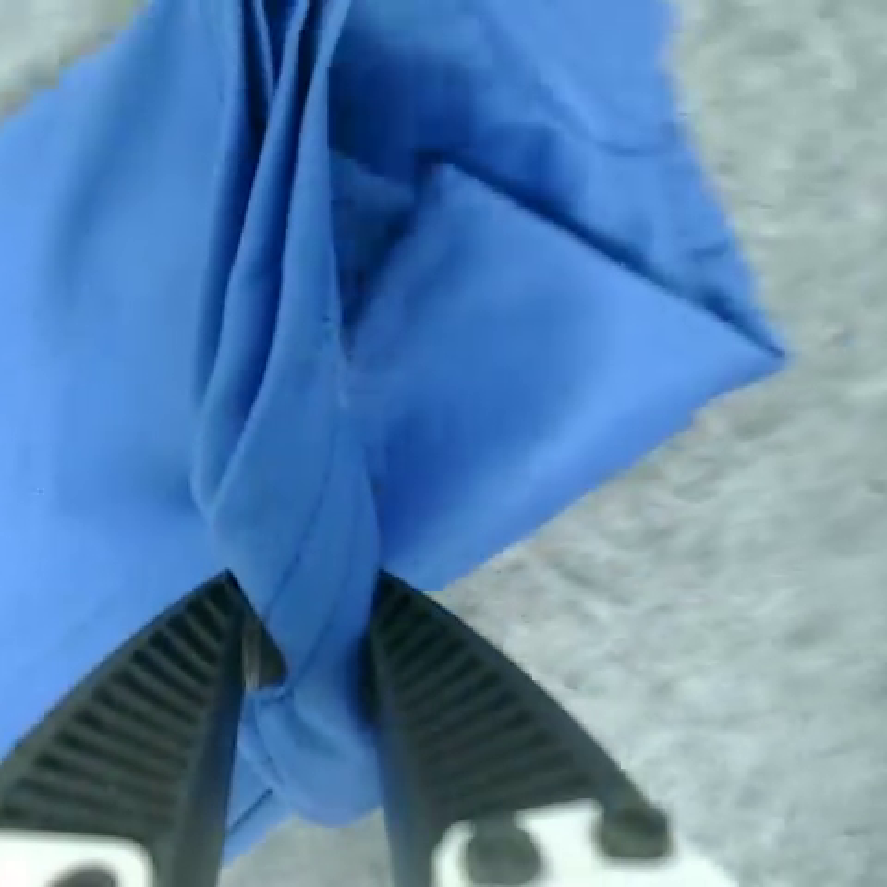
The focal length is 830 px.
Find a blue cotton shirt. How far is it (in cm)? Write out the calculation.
Position in the image: (522, 370)
Edge pixels: (93, 54), (468, 572)
Apparent size = √((468 - 93)² + (572 - 54)²) = 639 px
Physical size ≈ 13.4 cm
Depth = focal length × physical size / apparent size = 830 × 13.4 / 639 = 17.4 cm
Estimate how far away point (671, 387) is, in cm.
16.4
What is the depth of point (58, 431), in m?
0.19
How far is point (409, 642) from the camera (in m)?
0.11
